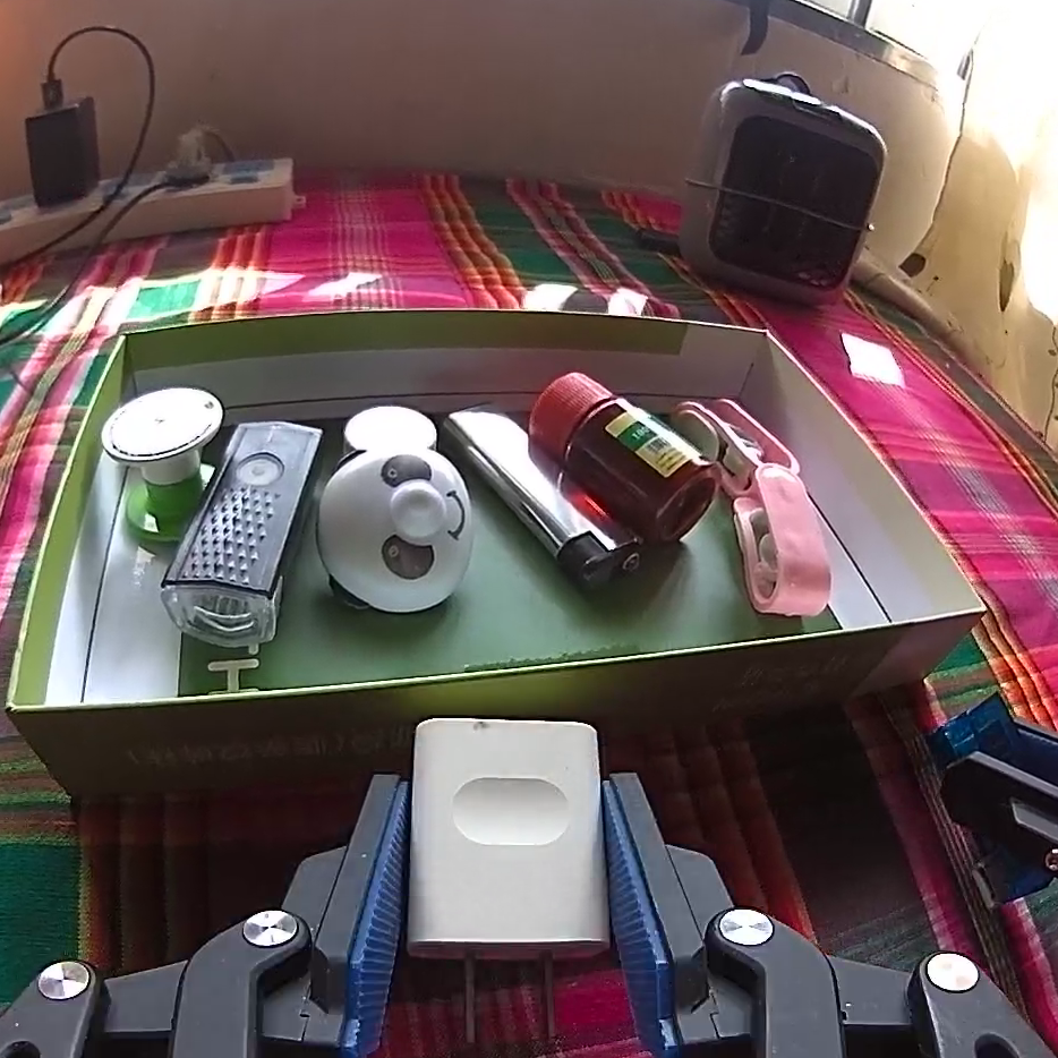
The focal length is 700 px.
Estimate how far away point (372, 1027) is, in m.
0.075
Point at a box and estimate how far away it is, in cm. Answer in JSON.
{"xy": [126, 706], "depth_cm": 11.2}
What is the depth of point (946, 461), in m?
0.290
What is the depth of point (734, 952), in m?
0.074
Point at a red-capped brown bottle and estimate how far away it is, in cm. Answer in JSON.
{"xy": [611, 445], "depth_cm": 19.5}
